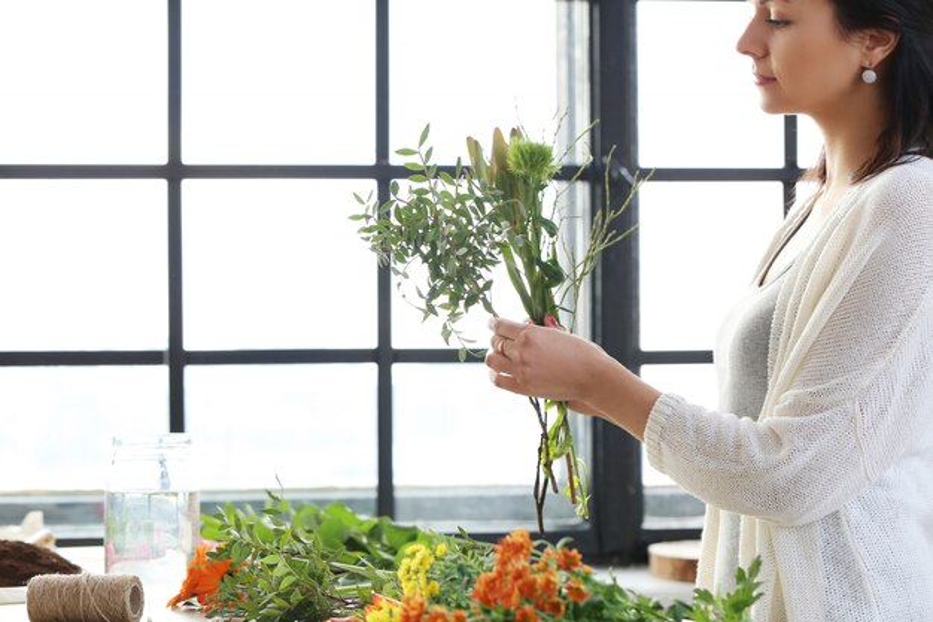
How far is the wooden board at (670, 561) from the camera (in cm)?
259.4
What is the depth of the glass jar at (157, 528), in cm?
204.3
